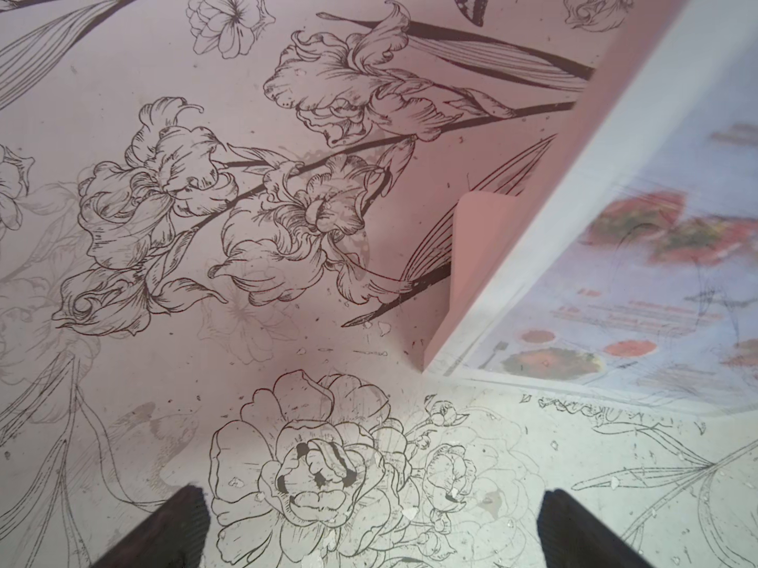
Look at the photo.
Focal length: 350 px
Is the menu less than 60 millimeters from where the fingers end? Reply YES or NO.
NO

